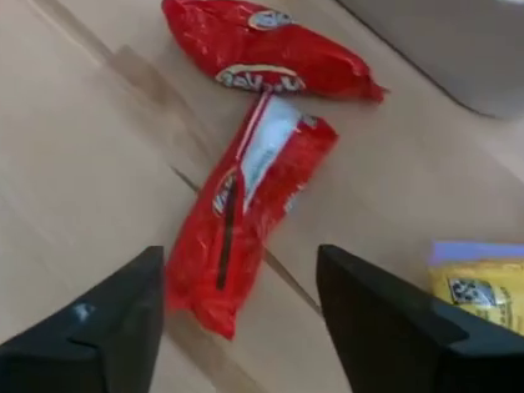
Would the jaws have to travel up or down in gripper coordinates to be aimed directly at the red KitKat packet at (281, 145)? Go up.
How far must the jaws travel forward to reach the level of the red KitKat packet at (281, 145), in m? 0.038 m more.
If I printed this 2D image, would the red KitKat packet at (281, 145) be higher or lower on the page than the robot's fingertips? In the 2D image, the red KitKat packet at (281, 145) appears higher than the robot's fingertips.
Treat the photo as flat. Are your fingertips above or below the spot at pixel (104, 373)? In the photo, the fingertips are above the spot at pixel (104, 373).
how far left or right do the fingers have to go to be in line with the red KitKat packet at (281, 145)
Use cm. 1.2 cm to the right, roughly.
